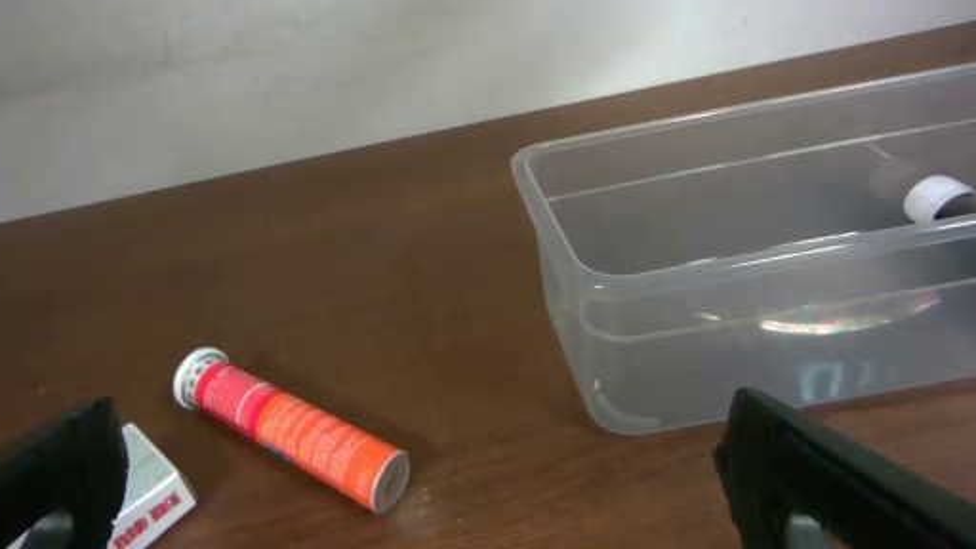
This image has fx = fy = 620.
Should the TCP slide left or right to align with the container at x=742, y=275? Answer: Easy: right.
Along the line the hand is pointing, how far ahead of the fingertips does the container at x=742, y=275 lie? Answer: 13 cm.
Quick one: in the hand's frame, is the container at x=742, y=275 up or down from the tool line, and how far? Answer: The gripper should go 5 cm down.
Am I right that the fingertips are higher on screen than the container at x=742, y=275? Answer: No.
